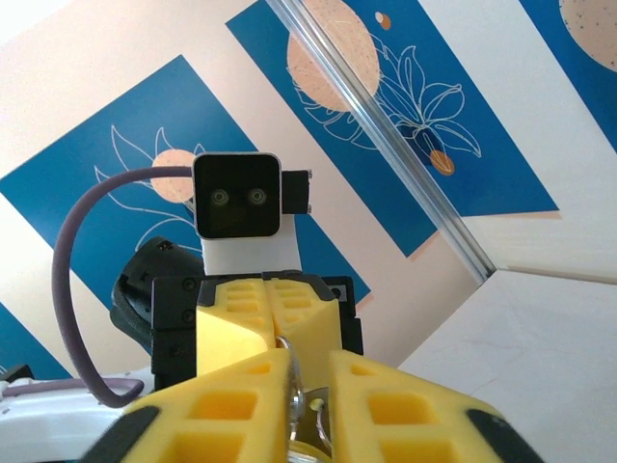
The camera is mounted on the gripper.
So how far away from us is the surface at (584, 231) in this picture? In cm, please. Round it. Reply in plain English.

I'd estimate 56 centimeters.

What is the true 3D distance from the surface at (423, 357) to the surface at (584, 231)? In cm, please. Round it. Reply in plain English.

Approximately 35 centimeters.

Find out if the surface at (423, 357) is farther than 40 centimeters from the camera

Yes.

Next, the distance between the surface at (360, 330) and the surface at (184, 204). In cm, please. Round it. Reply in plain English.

About 62 centimeters.

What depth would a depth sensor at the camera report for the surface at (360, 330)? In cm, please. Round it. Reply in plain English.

The surface at (360, 330) sits about 19 centimeters away.

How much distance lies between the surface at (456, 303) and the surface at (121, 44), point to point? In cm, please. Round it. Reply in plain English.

88 centimeters

